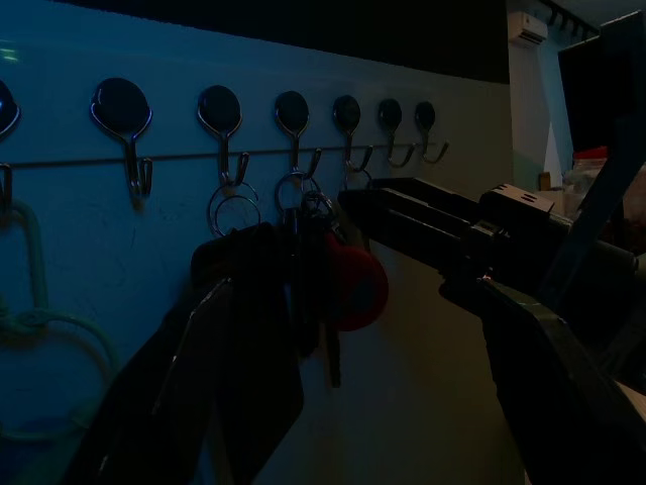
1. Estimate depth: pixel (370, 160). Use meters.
0.247 meters.
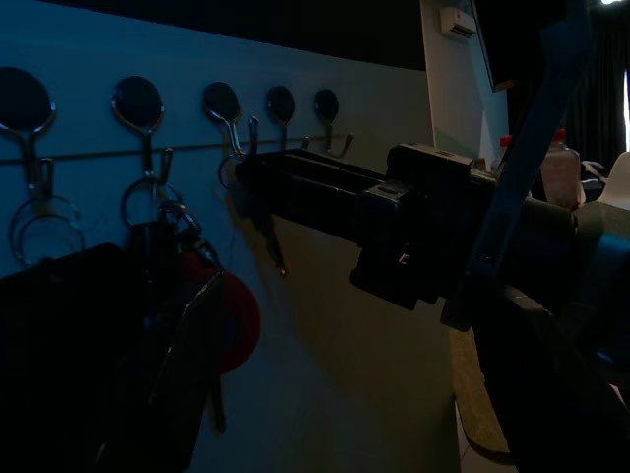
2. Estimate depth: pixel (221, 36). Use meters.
0.196 meters.
